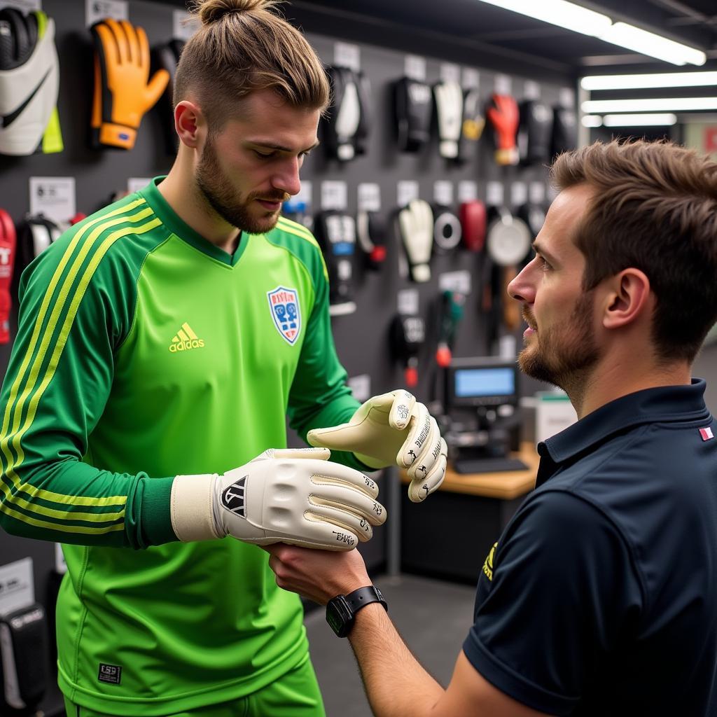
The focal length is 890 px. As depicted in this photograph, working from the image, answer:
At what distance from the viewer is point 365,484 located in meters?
1.48

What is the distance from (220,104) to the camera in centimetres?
161

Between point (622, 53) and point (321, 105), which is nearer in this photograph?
point (321, 105)

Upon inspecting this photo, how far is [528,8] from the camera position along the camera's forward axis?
3357 mm

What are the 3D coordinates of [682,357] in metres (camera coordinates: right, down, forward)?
(0.43, 0.00, 1.19)

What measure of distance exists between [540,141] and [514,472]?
2150 millimetres

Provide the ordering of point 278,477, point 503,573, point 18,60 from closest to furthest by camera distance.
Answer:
point 503,573 < point 278,477 < point 18,60

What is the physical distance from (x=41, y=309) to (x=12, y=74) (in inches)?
53.8

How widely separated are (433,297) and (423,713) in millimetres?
3734

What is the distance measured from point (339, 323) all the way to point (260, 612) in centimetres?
248

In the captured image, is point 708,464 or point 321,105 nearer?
point 708,464

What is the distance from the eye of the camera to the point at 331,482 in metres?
1.45

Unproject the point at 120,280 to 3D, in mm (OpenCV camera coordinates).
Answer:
(-407, -133, 1525)

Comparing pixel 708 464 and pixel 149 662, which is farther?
pixel 149 662

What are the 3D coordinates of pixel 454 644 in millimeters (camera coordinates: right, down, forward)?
(403, 1207, 3768)

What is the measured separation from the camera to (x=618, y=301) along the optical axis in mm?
1161

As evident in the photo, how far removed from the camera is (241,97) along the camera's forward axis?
1.59 metres

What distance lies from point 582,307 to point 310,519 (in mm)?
541

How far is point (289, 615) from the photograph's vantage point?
1.79m

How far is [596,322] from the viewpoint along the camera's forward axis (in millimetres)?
1192

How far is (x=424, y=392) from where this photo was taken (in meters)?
4.75

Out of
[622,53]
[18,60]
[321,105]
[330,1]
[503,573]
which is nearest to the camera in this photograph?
[503,573]

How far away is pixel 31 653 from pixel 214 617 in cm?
141
